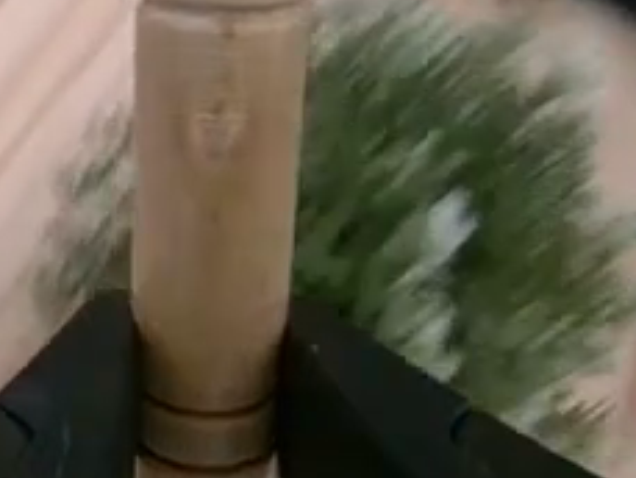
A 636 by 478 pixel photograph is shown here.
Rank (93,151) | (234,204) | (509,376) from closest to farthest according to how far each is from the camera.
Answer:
(234,204)
(509,376)
(93,151)

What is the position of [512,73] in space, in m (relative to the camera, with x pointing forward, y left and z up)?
(0.256, -0.051, 0.045)

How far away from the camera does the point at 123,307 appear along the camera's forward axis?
0.098 meters

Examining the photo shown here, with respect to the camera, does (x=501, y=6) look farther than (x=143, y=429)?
Yes

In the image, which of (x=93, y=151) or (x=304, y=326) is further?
(x=93, y=151)

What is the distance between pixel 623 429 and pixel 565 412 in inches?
10.89

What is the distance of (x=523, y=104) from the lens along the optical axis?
25.4 centimetres

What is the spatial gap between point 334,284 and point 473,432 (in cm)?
15.8

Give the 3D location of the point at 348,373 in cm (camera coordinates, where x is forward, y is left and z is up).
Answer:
(8.4, -0.2, -1.2)

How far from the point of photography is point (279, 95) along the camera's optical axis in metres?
0.084

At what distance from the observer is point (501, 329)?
237 mm

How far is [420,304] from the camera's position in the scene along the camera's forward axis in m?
0.225

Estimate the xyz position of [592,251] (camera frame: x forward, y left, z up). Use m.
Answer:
(0.257, -0.070, -0.003)

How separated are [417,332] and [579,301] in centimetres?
5.1

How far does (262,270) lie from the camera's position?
0.090 meters

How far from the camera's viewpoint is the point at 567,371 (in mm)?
250

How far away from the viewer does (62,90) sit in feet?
1.423

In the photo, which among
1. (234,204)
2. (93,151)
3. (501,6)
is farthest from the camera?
(501,6)

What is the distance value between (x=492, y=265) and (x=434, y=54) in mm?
60

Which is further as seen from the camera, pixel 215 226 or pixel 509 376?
pixel 509 376

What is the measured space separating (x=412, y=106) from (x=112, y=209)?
0.091 meters

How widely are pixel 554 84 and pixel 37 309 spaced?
234 mm

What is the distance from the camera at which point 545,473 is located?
0.226ft
